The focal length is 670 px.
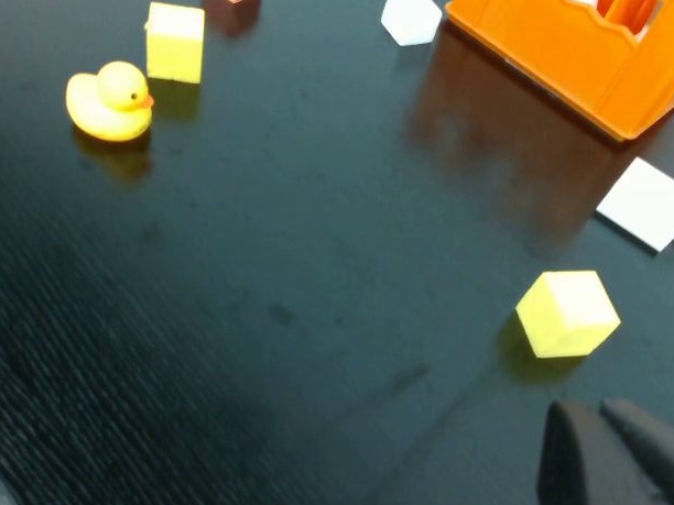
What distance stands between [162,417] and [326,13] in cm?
36.9

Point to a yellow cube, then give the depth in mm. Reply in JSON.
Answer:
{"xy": [565, 310], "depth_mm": 363}

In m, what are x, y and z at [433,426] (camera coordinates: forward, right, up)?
(0.340, 0.049, -0.089)

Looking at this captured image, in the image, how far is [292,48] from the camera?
0.511 meters

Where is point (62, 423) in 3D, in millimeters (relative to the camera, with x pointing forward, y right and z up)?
(298, -123, -76)

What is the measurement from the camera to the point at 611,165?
0.513 metres

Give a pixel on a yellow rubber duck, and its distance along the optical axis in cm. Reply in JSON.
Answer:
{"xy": [109, 99], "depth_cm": 39.4}

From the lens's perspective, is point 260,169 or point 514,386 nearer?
point 514,386

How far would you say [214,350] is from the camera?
338 mm

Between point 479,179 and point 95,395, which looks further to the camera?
point 479,179

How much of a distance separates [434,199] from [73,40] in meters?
0.267

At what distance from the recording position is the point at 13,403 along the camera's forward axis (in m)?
0.299

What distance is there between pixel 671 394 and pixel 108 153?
36.0cm

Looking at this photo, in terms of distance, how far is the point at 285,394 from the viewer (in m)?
0.332

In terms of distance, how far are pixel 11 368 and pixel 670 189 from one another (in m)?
0.416

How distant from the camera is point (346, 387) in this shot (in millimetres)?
343

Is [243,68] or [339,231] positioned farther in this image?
[243,68]

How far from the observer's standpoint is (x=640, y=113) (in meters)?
0.511

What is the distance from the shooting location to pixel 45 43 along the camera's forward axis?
0.451 metres
